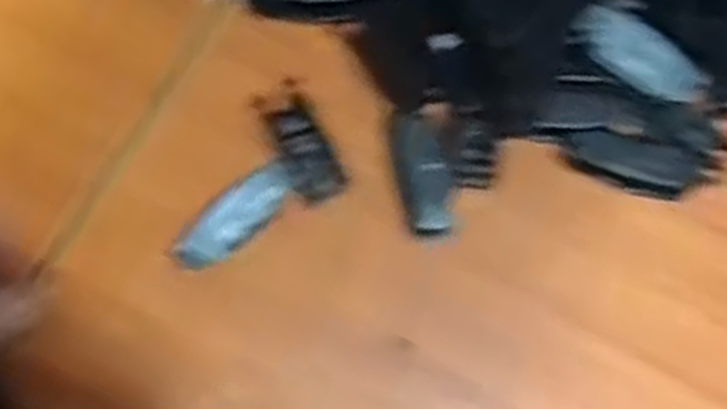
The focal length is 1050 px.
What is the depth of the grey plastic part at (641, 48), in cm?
39.8
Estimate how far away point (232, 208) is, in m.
0.369
